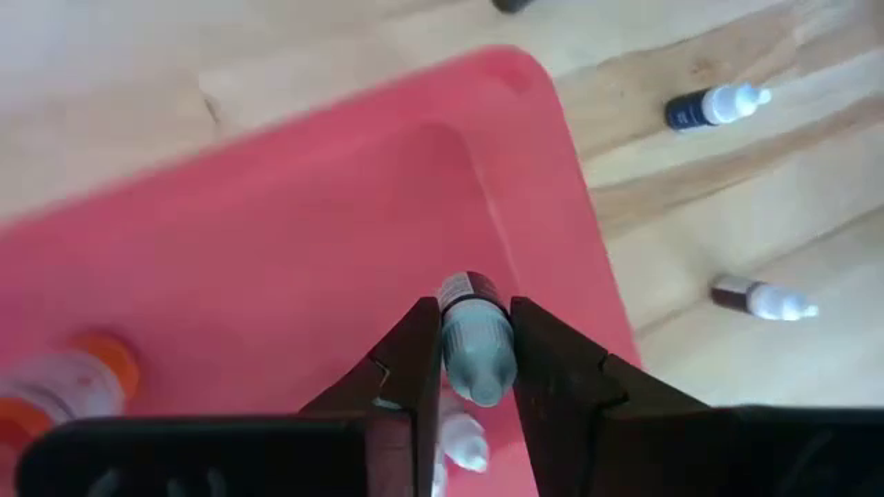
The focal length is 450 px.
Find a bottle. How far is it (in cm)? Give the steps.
Pixel: (716, 105)
Edge pixels: (714, 87), (722, 123)
Span in the image = √((722 − 714)² + (123 − 87)²) = 37 px
Actual span ≈ 1.7 cm
Distance = focal length × actual span ÷ span in the image = 450 × 1.7 ÷ 37 = 20.7 cm
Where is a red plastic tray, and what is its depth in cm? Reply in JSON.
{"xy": [253, 260], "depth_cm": 18.5}
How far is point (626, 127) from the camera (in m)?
0.23
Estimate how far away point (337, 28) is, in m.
0.18
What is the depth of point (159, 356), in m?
0.18
